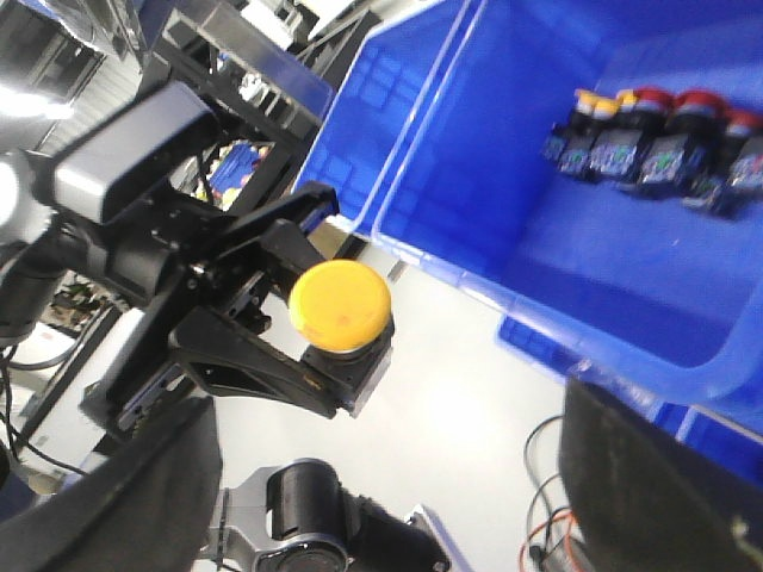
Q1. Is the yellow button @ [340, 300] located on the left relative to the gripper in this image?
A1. yes

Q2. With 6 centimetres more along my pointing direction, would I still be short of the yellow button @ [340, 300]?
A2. yes

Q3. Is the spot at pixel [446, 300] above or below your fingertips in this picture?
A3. above

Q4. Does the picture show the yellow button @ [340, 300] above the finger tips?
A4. yes

